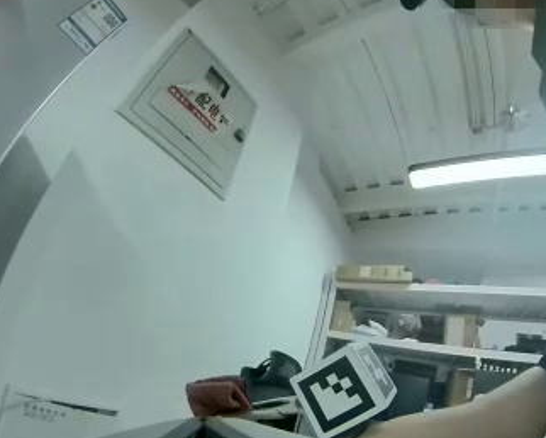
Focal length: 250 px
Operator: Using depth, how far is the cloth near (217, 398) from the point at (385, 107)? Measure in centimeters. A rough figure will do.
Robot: 216
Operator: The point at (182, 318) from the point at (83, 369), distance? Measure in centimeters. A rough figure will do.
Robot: 34
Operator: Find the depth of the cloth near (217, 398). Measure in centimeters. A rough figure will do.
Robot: 24
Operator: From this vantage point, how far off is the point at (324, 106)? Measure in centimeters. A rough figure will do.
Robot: 202
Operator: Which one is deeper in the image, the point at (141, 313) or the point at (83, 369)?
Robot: point at (141, 313)
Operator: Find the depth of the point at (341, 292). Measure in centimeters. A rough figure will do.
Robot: 219
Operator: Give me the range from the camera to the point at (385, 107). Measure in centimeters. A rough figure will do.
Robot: 192
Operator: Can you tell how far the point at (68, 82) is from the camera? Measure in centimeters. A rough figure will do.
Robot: 54
